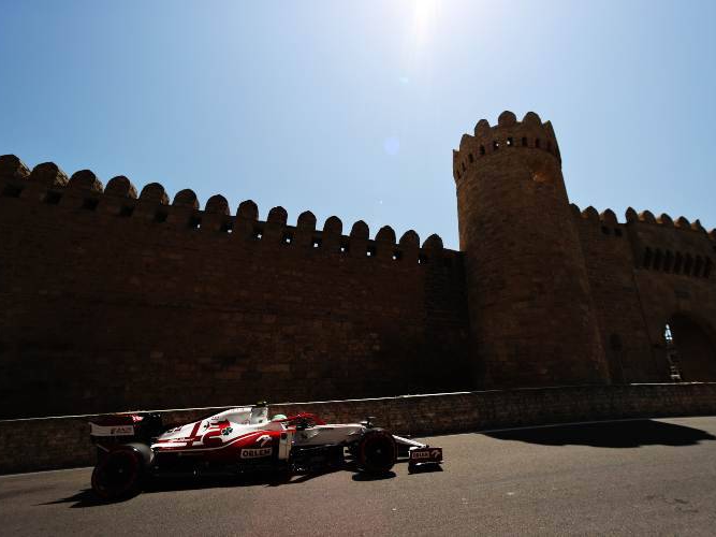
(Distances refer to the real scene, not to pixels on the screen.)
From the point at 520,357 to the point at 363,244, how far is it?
612 centimetres

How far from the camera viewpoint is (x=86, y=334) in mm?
9108

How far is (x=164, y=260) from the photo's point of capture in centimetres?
1036

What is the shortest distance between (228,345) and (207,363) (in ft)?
2.19

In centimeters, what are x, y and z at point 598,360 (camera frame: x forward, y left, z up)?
(1030, -707, -269)

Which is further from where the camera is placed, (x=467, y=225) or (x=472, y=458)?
(x=467, y=225)

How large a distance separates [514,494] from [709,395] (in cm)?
1011

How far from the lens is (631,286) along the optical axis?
14.8 metres

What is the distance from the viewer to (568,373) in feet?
32.0

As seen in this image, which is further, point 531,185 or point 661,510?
point 531,185

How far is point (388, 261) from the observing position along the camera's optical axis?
1265 centimetres

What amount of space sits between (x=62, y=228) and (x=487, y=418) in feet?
38.2

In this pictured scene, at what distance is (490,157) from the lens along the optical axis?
13.0 metres

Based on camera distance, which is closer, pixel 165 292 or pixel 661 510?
pixel 661 510

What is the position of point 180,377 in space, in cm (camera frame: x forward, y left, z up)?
(938, 448, -277)

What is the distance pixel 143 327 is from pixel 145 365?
3.26ft

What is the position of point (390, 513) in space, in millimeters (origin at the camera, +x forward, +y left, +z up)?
(3166, -290, -2159)

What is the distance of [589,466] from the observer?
451 centimetres

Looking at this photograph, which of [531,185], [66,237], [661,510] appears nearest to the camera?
[661,510]

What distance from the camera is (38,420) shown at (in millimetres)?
6343

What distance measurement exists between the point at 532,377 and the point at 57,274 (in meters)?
12.7

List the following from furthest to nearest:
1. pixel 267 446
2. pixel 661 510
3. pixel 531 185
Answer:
pixel 531 185 > pixel 267 446 > pixel 661 510

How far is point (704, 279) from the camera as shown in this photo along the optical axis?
54.6ft
